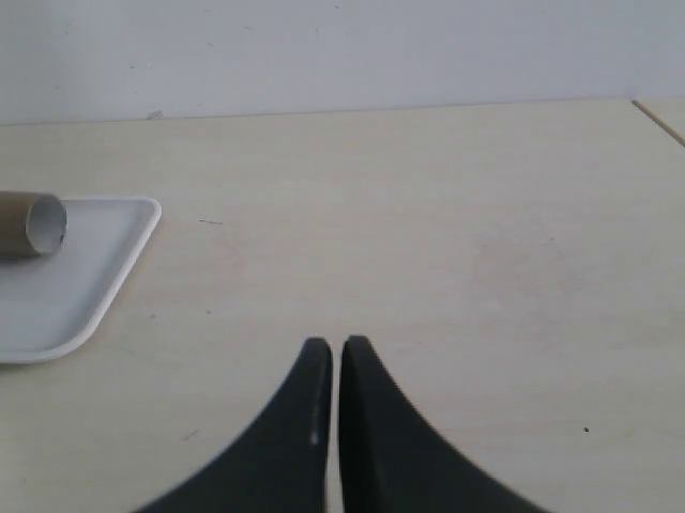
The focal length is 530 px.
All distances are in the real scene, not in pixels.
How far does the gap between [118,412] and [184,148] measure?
364mm

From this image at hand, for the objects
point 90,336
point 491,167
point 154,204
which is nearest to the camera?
point 90,336

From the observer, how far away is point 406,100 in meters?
0.680

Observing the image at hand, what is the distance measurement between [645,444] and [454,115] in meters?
0.453

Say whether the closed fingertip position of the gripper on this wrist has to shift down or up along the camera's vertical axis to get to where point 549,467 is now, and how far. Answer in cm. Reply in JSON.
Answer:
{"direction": "down", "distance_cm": 8.9}

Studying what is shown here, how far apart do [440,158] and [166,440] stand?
1.277 feet

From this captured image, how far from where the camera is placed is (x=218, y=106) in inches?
26.77

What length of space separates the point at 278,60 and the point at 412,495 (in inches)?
25.10

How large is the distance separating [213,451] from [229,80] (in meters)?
0.487

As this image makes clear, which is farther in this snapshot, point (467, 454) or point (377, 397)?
point (467, 454)

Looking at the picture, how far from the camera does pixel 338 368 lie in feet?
0.339

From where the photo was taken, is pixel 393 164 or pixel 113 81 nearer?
pixel 393 164

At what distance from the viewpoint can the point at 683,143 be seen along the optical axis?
1.889 feet

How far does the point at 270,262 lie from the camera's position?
0.429 metres

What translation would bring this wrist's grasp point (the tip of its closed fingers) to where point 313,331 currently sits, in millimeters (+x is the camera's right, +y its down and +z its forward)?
(-19, 35, 242)

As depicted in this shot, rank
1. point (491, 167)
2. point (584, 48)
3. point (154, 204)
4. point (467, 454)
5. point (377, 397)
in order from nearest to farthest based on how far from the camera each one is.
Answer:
point (377, 397) → point (467, 454) → point (154, 204) → point (491, 167) → point (584, 48)

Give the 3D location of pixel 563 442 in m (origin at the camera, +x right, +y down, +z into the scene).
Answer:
(0.120, 0.113, 0.288)

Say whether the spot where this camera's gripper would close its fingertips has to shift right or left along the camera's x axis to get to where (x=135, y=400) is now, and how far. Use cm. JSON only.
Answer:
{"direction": "left", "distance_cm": 12.4}

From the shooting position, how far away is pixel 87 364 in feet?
1.138

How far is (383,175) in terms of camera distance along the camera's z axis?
0.539m

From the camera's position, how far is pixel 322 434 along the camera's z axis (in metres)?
0.080

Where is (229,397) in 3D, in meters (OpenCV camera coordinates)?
(-0.068, 0.098, 0.321)

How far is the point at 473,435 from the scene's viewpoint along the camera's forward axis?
0.294 metres

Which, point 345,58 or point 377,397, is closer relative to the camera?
point 377,397

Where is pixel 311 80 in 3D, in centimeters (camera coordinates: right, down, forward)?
(-3.7, -19.3, 66.2)

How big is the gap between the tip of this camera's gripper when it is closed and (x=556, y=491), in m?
0.206

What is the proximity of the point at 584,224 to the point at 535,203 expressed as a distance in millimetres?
47
